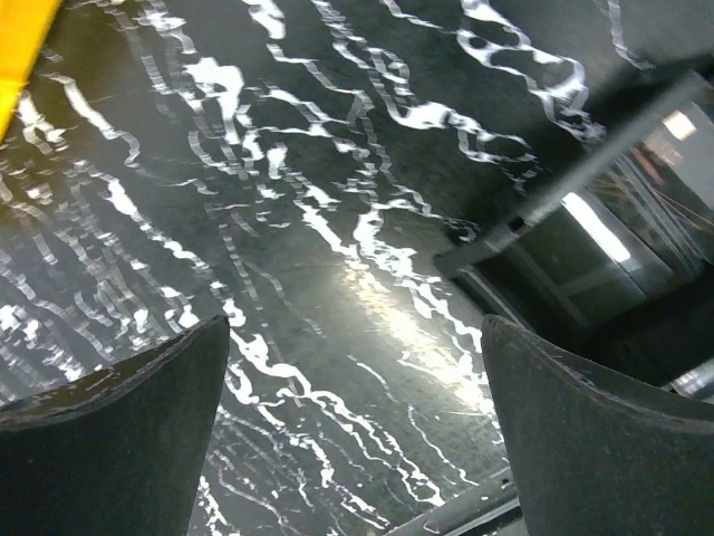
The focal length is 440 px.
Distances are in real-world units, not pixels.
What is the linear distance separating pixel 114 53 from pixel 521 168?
28.5cm

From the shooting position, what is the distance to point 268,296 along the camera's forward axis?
335 mm

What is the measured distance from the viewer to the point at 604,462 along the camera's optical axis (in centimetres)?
7.5

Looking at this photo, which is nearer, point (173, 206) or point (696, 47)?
point (696, 47)

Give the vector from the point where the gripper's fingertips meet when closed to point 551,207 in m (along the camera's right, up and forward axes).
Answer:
(0.085, 0.048, 0.042)

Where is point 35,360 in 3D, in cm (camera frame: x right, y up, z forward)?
(-31.7, -8.5, 42.0)

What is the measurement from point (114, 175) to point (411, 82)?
0.23m

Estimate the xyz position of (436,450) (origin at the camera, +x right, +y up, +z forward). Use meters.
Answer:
(0.060, -0.141, 0.345)

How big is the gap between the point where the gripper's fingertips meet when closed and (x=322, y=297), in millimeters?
176

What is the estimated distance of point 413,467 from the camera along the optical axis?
356 mm

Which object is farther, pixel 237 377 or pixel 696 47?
pixel 237 377

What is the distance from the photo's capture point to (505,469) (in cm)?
33.6

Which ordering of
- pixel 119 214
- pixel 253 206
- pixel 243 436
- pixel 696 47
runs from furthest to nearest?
pixel 243 436
pixel 119 214
pixel 253 206
pixel 696 47

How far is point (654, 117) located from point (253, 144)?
0.23 m

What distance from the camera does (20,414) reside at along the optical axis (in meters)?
0.07

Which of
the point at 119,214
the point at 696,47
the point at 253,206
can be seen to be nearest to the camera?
the point at 696,47

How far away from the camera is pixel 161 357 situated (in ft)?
0.34

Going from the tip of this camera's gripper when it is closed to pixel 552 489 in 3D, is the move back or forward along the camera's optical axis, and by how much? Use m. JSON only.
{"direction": "back", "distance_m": 0.054}

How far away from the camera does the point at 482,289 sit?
25.2 cm

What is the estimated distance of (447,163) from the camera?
27.2 centimetres

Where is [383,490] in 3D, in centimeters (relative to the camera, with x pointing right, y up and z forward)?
(1.9, -18.6, 37.1)

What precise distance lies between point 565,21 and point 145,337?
0.38 meters

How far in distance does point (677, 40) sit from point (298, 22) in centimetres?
21.0

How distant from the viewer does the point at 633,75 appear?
0.766 feet

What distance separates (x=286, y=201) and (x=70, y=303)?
0.767 ft

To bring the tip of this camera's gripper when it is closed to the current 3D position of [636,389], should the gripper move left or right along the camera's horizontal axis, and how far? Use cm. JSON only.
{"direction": "right", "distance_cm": 5.5}

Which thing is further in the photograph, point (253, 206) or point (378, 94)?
point (253, 206)
